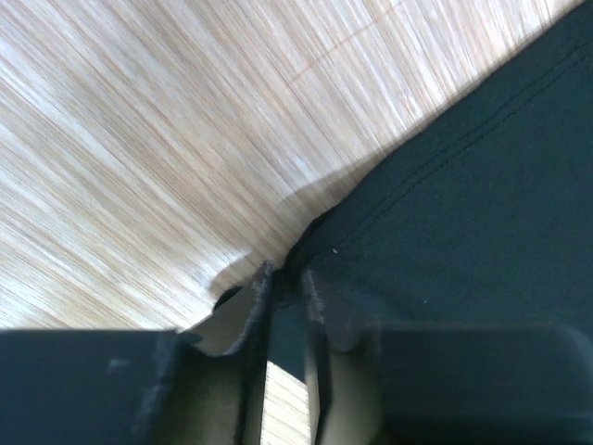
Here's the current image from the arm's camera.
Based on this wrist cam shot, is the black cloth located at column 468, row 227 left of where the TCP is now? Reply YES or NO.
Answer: NO.
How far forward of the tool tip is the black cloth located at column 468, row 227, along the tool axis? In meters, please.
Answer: 0.032m.
